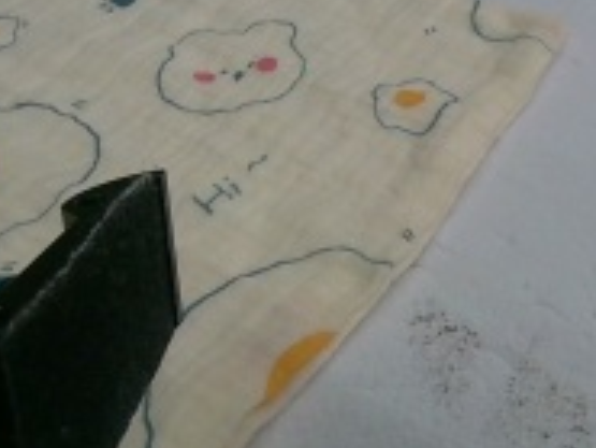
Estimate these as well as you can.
> How much distance separates the camera from the point at (x=30, y=146) (inches)? Format: JSON
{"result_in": 9.1}
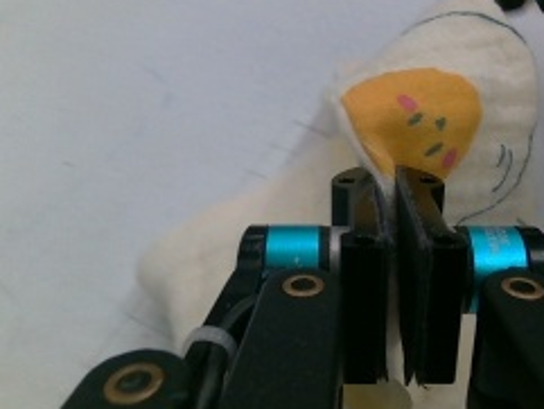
> How much distance separates the camera from the point at (x=220, y=351) (inches)? Format: JSON
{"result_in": 2.7}
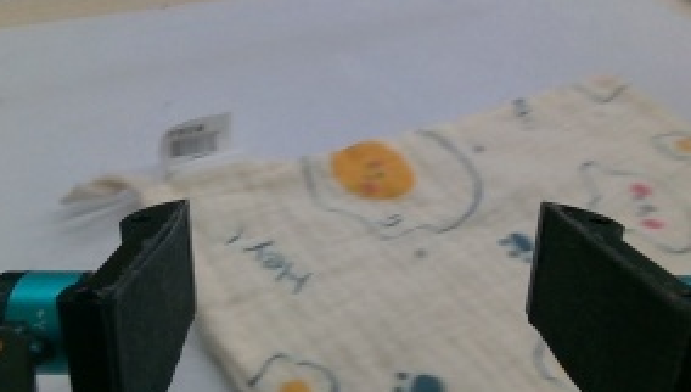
> How much distance separates the camera from the point at (x=400, y=91) (inches)? Format: JSON
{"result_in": 11.2}
